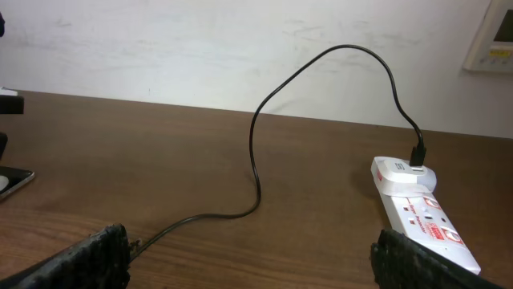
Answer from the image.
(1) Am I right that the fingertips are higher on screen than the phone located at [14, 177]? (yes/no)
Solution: No.
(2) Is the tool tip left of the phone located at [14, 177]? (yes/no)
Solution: No.
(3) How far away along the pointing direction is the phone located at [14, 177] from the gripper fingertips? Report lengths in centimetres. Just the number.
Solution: 24.4
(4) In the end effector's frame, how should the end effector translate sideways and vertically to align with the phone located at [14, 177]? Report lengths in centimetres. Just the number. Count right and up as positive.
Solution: -34.7, -12.7
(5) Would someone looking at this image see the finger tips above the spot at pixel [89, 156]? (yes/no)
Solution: No.
